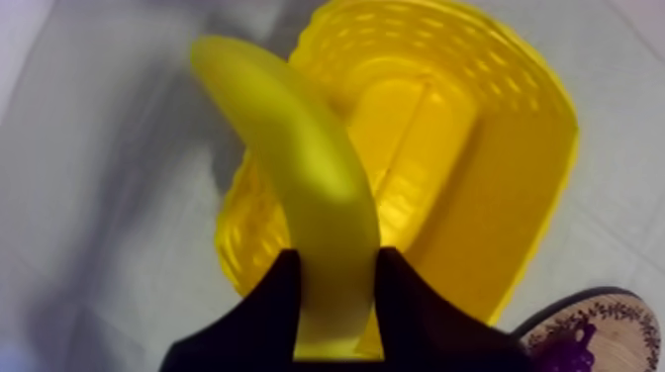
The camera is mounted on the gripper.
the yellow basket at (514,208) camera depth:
10 inches.
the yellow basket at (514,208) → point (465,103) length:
4 inches.
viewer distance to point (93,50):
12 inches.
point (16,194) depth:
13 inches.
